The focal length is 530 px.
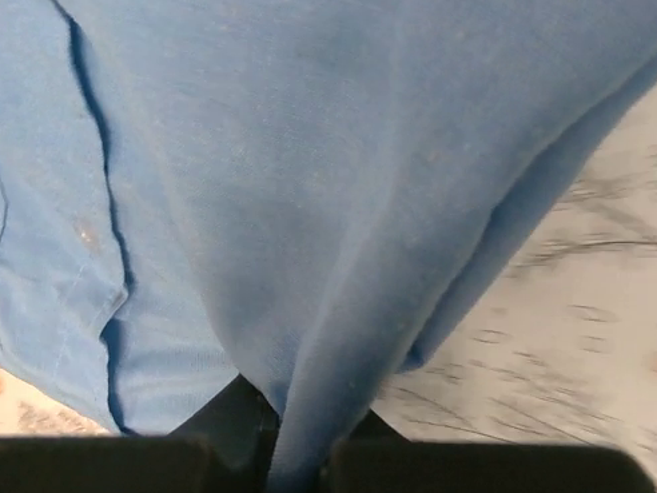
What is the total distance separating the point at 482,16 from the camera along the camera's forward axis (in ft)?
0.43

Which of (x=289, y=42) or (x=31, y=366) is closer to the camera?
(x=289, y=42)

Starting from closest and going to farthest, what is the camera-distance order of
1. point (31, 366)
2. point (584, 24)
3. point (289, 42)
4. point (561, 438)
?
point (584, 24), point (289, 42), point (561, 438), point (31, 366)

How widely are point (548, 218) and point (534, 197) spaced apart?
0.77 inches

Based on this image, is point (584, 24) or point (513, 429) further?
point (513, 429)

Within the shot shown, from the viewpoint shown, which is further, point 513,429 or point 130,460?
point 513,429

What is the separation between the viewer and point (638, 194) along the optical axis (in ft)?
0.50

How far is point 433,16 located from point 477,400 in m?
0.13

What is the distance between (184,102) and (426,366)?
4.84 inches

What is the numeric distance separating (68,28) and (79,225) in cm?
6.9

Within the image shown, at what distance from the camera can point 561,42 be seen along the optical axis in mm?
130

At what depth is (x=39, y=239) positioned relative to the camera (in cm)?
20.3

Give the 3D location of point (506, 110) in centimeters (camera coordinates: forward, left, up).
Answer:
(13.4, -4.4, 3.3)

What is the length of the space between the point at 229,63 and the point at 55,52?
6.7 cm

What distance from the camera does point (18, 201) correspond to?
20.0 cm

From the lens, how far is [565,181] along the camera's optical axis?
149mm

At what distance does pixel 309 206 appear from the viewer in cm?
15.5

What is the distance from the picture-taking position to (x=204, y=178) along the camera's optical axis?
0.534ft

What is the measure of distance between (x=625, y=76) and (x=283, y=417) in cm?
11.8

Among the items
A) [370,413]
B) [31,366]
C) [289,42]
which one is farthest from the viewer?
[31,366]

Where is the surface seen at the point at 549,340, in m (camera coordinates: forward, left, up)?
(0.175, -0.072, -0.031)

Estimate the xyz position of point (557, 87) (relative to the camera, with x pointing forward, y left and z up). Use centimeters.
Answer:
(13.3, -5.6, 3.9)

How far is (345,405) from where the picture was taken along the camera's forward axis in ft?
0.30
